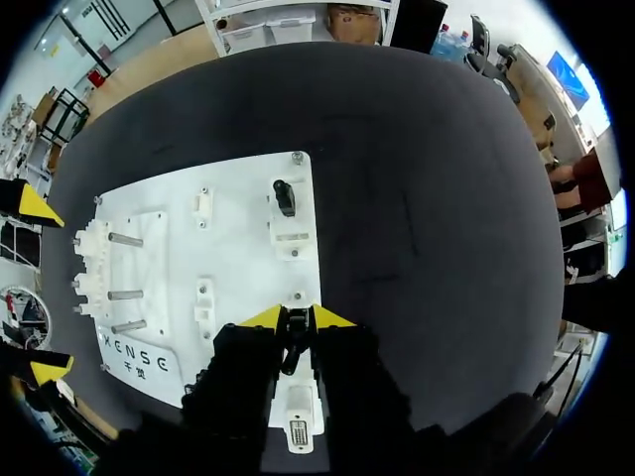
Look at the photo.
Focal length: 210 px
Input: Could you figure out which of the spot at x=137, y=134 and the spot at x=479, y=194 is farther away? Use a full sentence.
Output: Between the spot at x=137, y=134 and the spot at x=479, y=194, the object deeper in the scene is the spot at x=137, y=134.
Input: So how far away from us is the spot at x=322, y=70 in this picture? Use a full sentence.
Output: Looking through the camera, the spot at x=322, y=70 is about 8.1 inches away.
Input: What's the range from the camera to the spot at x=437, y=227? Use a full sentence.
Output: The z-distance from the camera to the spot at x=437, y=227 is 6.3 inches.
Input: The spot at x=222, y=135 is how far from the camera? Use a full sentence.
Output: In this image, the depth of the spot at x=222, y=135 is roughly 7.6 inches.
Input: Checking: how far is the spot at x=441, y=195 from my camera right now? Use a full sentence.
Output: From the lens, the spot at x=441, y=195 is about 6.6 inches away.
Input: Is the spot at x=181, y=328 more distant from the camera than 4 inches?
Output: Yes
